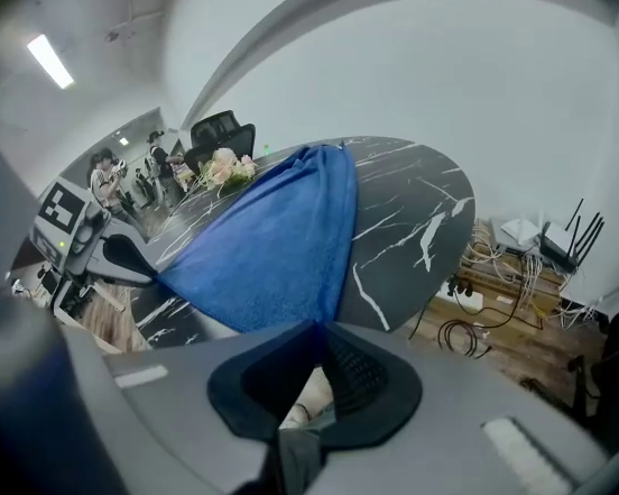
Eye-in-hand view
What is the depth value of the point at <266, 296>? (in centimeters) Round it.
Roughly 15cm.
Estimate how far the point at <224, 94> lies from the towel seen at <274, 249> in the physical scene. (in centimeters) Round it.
Roughly 205cm.
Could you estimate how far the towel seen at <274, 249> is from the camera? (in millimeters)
Roughly 186mm.
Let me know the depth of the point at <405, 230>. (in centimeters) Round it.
Roughly 16cm.
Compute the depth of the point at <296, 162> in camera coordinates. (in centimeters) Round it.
Roughly 37cm.
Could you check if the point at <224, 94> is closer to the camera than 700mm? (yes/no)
No.
